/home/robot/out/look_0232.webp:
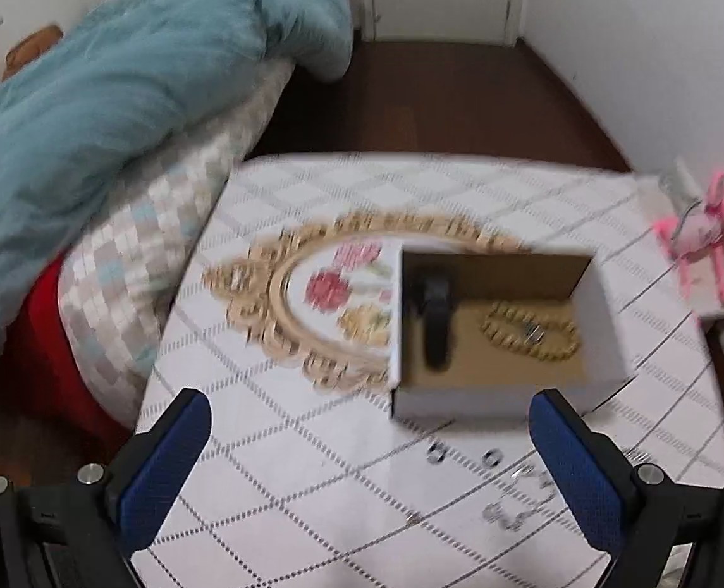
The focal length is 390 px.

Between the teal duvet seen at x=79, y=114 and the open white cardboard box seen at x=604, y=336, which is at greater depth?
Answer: The teal duvet.
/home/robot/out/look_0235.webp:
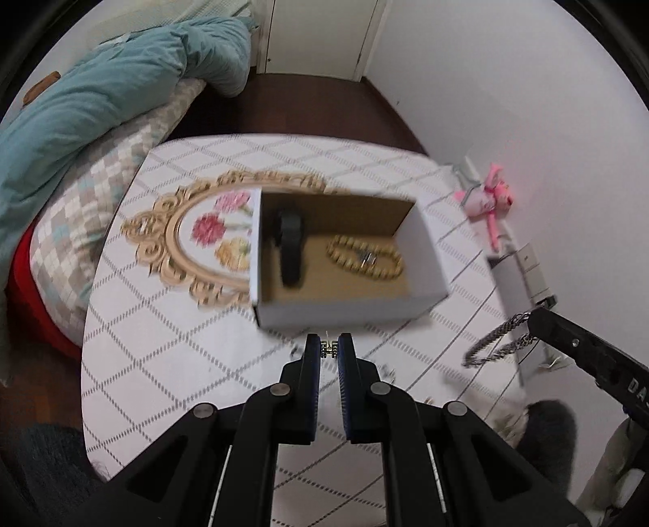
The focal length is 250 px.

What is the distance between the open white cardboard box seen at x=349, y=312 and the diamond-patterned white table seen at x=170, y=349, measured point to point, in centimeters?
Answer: 18.0cm.
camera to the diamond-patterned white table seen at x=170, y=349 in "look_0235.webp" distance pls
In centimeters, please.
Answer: 20.5cm.
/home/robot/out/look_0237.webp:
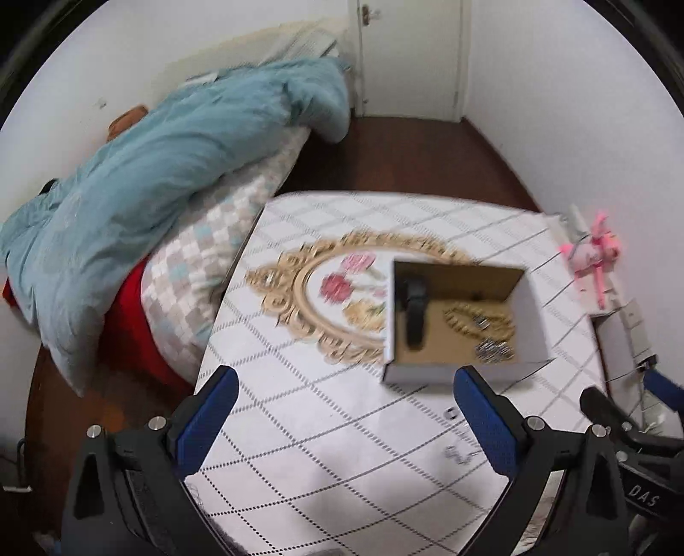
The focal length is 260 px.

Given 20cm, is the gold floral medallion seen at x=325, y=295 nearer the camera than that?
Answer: No.
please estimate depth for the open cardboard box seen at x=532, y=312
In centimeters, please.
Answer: 24.9cm.
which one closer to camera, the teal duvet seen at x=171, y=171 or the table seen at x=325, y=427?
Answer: The table.
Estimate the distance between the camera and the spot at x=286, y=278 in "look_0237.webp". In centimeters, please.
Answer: 36.4cm.
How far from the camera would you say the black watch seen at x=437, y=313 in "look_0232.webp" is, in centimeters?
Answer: 29.5cm.
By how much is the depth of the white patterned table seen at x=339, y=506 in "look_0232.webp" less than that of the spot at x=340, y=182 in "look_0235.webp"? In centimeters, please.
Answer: 9.9cm.
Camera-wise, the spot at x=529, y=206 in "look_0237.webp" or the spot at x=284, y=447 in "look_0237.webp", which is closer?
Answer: The spot at x=284, y=447 in "look_0237.webp".
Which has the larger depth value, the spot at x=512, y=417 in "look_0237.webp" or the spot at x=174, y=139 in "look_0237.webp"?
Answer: The spot at x=174, y=139 in "look_0237.webp".
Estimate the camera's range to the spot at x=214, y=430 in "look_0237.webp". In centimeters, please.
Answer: 8.1cm.
